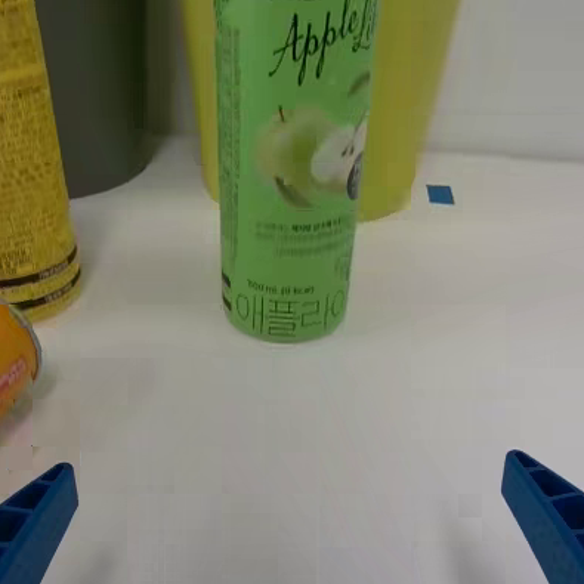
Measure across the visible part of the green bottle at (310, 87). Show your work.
Real size ~ 6.0 cm
Endpoints: (216, 87), (371, 87)
Size in the image = 371 - 216 = 155 px
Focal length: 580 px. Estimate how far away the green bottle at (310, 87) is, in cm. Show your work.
Depth = focal length * real size / size in the image = 580 * 6.0 / 155 = 22.5 cm
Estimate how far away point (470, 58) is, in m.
0.486
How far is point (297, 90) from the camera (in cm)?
21.1
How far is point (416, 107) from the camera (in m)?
0.367
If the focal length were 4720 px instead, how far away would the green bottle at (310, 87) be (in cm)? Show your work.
Depth = focal length * real size / size in the image = 4720 * 6.0 / 155 = 182.7 cm
